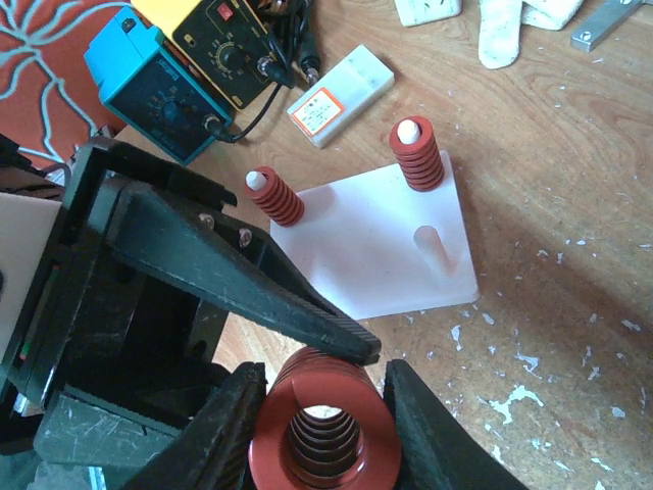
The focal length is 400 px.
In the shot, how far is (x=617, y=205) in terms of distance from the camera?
254mm

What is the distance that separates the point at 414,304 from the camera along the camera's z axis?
27.3cm

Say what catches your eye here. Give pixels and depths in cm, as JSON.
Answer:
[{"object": "large spring", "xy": [317, 430], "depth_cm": 9.5}, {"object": "bare white peg", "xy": [434, 248], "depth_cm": 22.8}, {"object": "wooden tabletop", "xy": [571, 204], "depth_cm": 26.6}]

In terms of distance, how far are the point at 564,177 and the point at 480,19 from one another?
0.19m

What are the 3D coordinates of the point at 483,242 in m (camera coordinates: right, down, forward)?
(0.114, 0.000, 0.282)

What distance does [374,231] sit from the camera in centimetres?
30.7

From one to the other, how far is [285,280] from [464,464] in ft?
0.30

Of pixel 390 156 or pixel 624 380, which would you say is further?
pixel 390 156

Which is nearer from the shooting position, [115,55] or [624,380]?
[624,380]

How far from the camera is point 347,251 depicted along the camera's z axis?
310 mm

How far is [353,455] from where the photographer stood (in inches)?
3.26

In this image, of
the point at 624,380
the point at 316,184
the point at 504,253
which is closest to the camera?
the point at 624,380

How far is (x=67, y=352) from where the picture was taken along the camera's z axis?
0.11 metres

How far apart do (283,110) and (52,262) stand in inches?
13.98

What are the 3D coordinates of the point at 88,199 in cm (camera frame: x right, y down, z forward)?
(-7.3, -1.3, 12.2)

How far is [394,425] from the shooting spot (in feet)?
0.26

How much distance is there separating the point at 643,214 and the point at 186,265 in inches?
10.90

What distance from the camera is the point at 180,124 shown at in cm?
43.5
